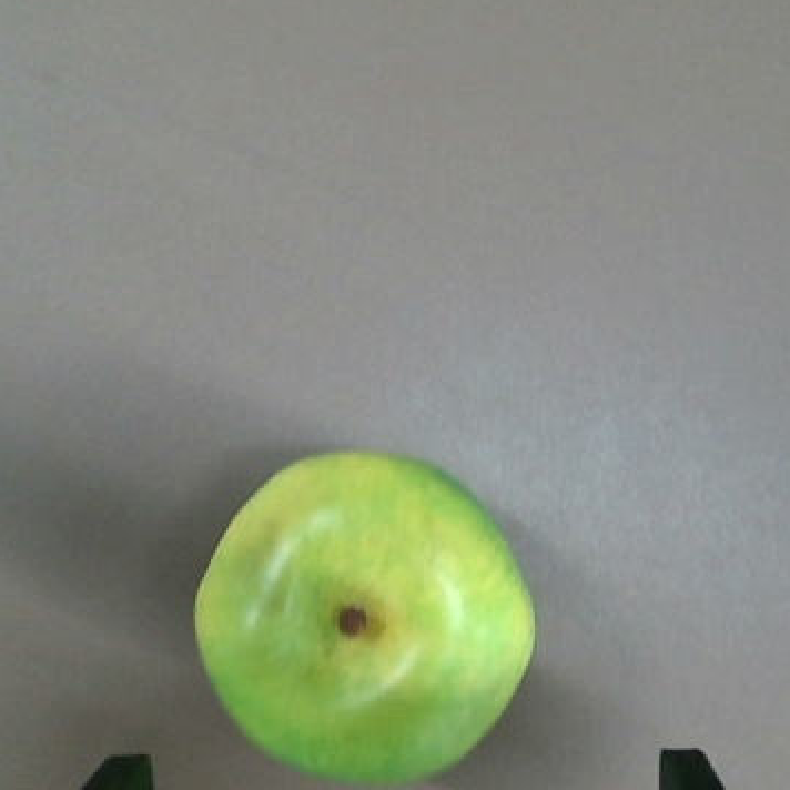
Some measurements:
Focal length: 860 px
Side to side, the width of the apple is about 2.8 in.
The apple sits 7.0 in from the camera.
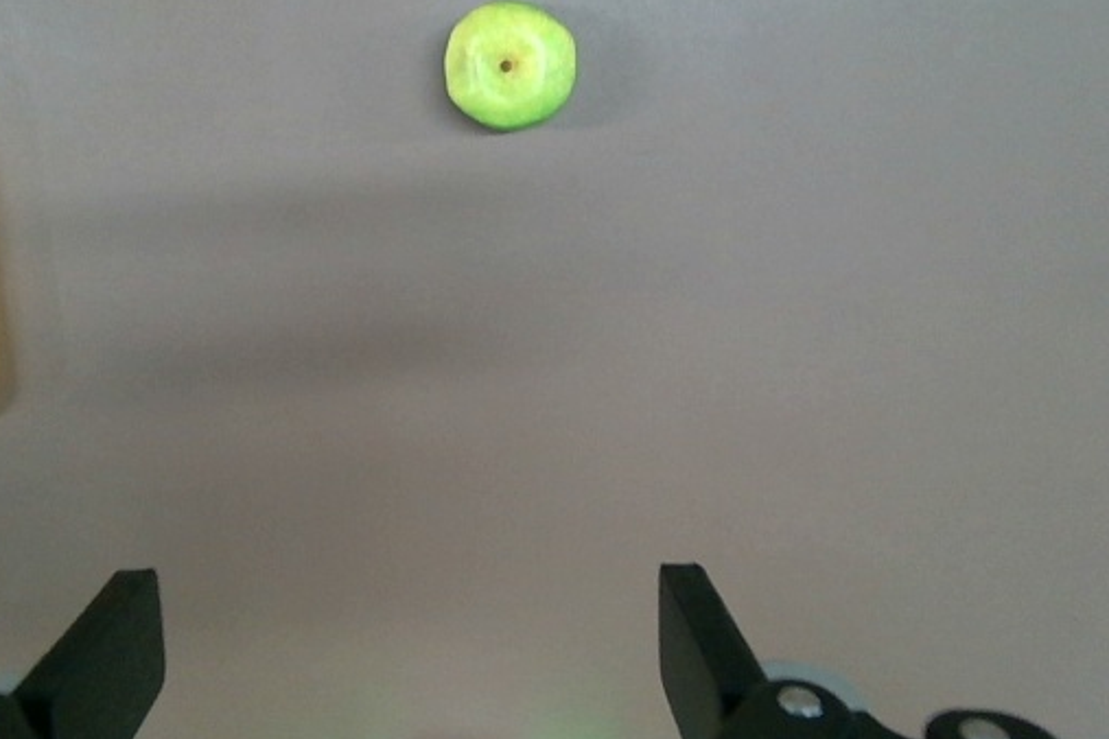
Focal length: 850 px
Side to side, the width of the green fruit is about 3.0 in.
The green fruit sits 18.8 in from the camera.
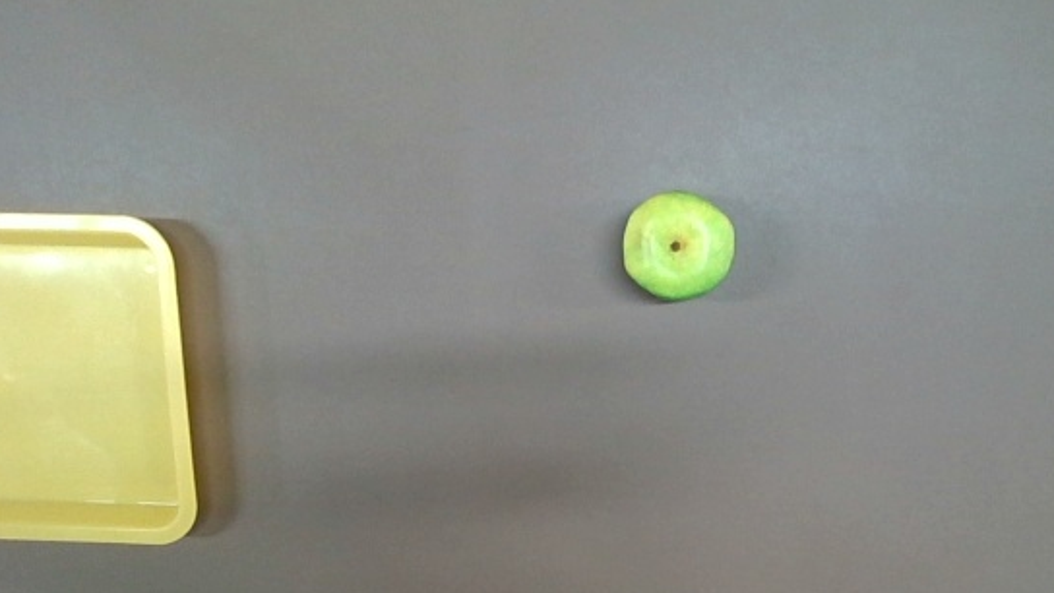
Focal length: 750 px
The yellow tray sits 24.4 in from the camera.
